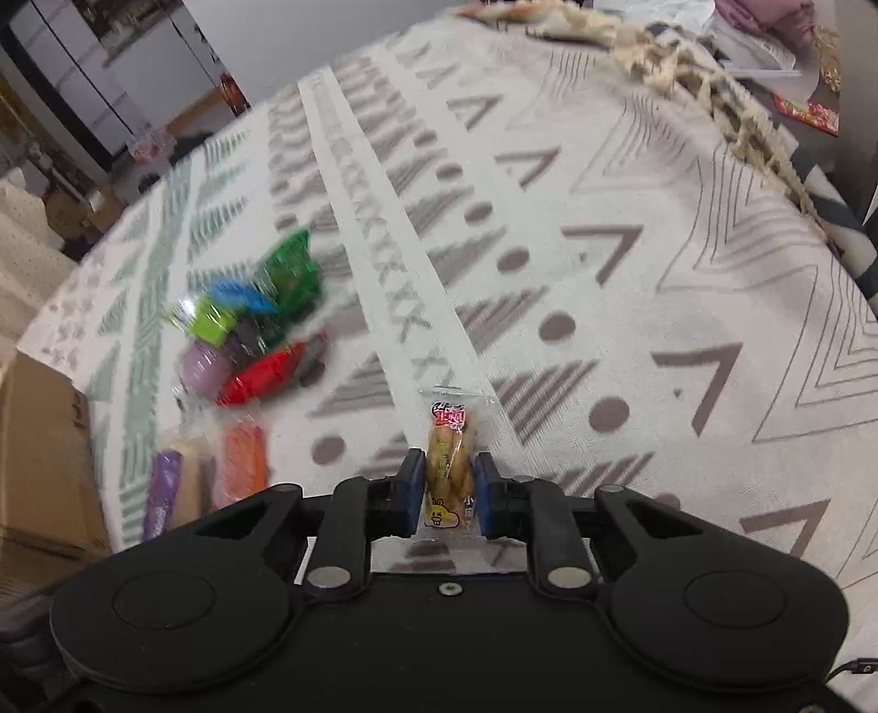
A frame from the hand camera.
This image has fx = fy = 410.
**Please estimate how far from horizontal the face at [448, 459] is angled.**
10 deg

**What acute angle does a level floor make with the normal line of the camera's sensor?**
60 deg

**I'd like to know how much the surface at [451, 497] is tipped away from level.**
24 deg

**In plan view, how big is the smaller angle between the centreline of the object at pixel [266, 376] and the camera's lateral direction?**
38 deg

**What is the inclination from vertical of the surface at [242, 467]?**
55 deg

